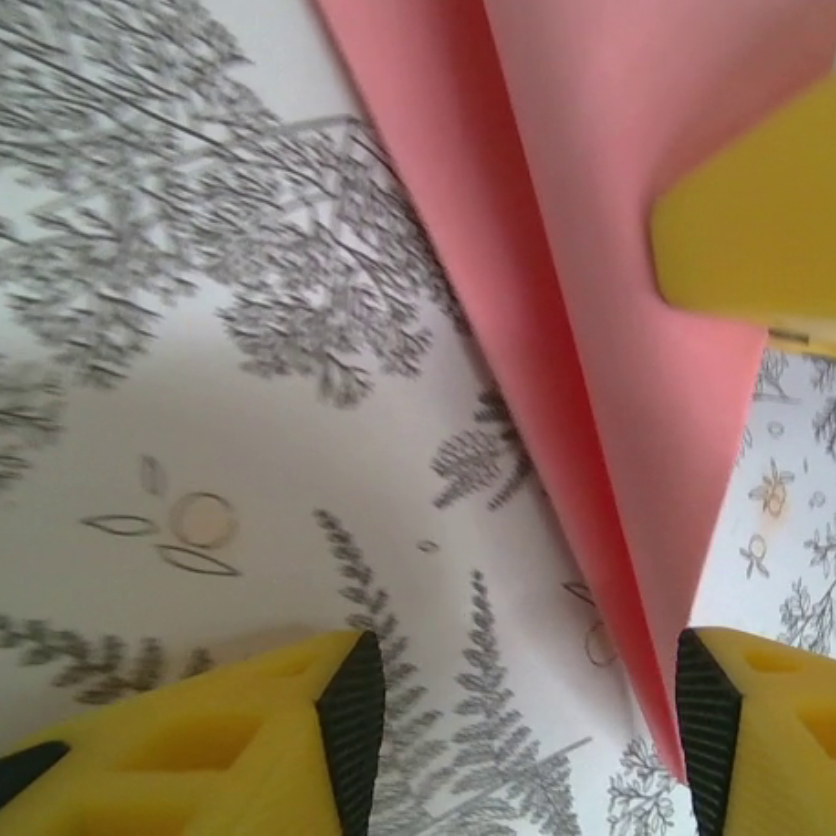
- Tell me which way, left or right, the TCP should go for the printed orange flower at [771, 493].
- Right
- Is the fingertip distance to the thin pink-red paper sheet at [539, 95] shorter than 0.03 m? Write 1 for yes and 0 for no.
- 0
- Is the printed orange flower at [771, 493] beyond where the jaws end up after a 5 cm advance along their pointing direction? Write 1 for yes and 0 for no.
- 1
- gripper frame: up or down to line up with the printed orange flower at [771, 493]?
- Down
